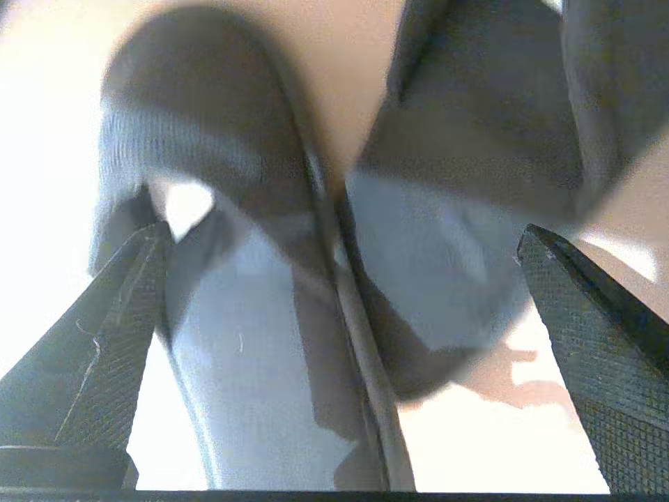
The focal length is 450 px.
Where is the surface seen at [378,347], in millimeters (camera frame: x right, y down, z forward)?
(21, 47, 217)

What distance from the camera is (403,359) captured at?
0.714 ft

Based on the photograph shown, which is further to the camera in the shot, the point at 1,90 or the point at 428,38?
the point at 1,90

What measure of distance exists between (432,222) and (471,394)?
0.088 meters

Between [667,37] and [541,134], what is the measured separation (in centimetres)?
5.0

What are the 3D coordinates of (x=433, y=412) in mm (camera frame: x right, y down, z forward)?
(49, 80, 225)

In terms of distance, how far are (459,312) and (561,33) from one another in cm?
11.9

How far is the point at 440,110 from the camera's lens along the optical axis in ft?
0.615

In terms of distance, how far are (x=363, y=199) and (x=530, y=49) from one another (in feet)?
0.288

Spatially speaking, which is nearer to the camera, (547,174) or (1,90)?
(547,174)

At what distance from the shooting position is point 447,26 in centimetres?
18.5

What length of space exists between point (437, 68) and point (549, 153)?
0.056 meters

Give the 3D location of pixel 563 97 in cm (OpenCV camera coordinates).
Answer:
(8.5, -5.7, 17.0)

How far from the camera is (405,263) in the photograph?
207 mm

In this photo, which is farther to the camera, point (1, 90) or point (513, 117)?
point (1, 90)

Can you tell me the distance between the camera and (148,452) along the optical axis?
26.5 centimetres

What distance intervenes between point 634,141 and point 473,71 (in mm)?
63

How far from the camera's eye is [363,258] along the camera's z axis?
21.2 centimetres

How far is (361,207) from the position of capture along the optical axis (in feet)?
0.680

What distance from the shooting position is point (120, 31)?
23.4 centimetres

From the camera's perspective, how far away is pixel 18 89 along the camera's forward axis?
9.97 inches
